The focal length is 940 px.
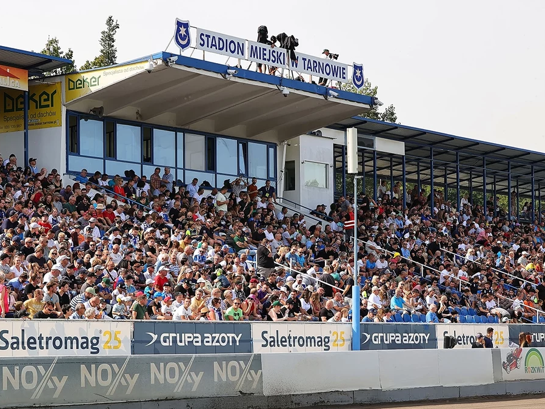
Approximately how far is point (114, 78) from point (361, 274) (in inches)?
336

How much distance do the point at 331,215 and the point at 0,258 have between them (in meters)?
18.3

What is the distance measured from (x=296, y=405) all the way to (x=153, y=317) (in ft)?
11.5

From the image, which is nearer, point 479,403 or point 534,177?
point 479,403

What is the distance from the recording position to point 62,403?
12.2 m

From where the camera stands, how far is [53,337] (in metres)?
13.6

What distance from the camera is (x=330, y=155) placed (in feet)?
115

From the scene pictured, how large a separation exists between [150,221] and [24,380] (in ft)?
35.0

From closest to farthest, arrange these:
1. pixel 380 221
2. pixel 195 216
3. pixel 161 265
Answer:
pixel 161 265 < pixel 195 216 < pixel 380 221

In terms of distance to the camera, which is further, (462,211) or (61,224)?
(462,211)

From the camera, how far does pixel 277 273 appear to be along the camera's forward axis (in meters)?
21.3

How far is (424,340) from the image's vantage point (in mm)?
18925

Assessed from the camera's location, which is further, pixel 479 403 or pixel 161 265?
pixel 161 265

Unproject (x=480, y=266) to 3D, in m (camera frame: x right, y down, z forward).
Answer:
(6.79, 2.03, 30.82)

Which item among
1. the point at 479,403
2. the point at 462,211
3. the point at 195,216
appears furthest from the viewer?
the point at 462,211

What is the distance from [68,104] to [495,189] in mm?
25073

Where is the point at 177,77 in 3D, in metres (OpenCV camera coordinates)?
(-2.63, -3.53, 26.03)

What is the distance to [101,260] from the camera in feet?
60.8

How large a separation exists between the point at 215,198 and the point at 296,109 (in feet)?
15.7

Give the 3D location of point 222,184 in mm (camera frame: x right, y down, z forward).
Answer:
(-1666, -672, 31066)

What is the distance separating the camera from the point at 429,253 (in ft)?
100

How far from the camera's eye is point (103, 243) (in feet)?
66.5

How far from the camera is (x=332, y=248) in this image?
1039 inches
